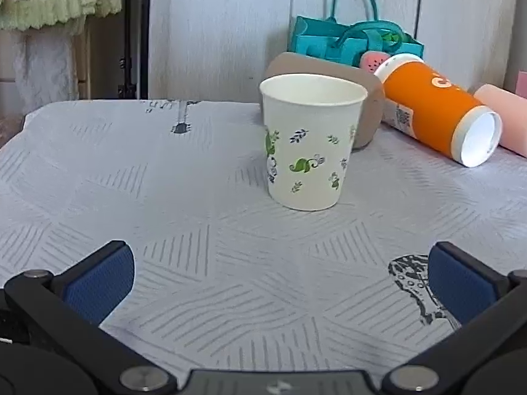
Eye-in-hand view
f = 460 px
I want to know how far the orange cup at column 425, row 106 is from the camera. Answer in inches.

16.6 in.

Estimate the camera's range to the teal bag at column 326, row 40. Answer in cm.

92.7 cm.

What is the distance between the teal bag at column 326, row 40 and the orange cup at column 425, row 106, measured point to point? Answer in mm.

535 mm.

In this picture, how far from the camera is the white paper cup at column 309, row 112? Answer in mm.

271 mm.

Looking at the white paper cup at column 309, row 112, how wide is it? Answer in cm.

5.6 cm.

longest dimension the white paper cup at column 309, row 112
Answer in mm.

94 mm.

